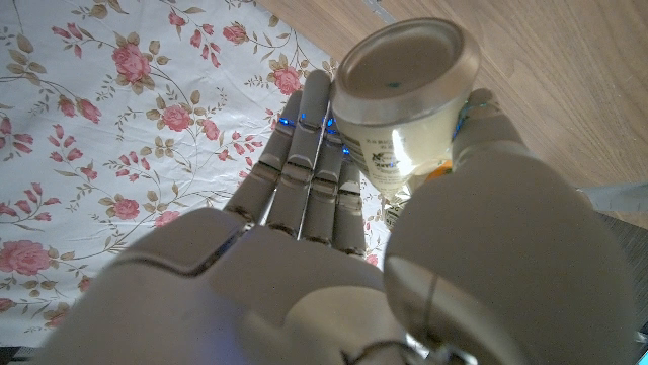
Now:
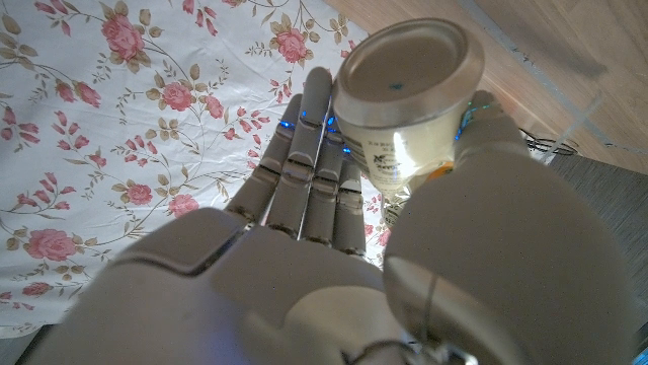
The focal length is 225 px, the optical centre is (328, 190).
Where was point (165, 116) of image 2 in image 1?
[162, 135]
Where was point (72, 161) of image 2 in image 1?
[62, 173]
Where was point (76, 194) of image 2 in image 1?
[60, 205]
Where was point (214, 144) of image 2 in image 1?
[206, 164]
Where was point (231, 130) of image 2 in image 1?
[225, 151]
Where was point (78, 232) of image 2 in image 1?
[55, 245]
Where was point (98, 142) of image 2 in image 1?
[92, 156]
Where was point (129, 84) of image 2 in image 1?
[130, 104]
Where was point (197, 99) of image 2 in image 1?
[195, 122]
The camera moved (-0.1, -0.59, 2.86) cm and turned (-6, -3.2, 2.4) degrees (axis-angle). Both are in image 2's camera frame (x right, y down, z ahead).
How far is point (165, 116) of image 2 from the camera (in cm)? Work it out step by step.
Match in image 1: (162, 135)
Lens distortion: small
With the camera's turn undone = (162, 135) rotated by (6, 3.2, -2.4) degrees = (174, 119)
Disparity in x = 174 − 165 = 9 px, too small to triangulate
Depth by eye ≈ 45.0 cm
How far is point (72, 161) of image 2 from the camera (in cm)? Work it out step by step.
Match in image 1: (62, 173)
Lens distortion: small
With the camera's turn undone = (62, 173) rotated by (6, 3.2, -2.4) degrees = (87, 161)
Disparity in x = 87 − 72 = 15 px
Pixels from centre = 87 − 328 = -241 px
Depth = (focal length × move right − pixels from centre × move ahead) ÷ disparity = (225 × (-0.1) − (-241) × 2.86) ÷ 15 = (-22.5 − (-689.26)) ÷ 15 = 666.76 ÷ 15 = 44.5 cm
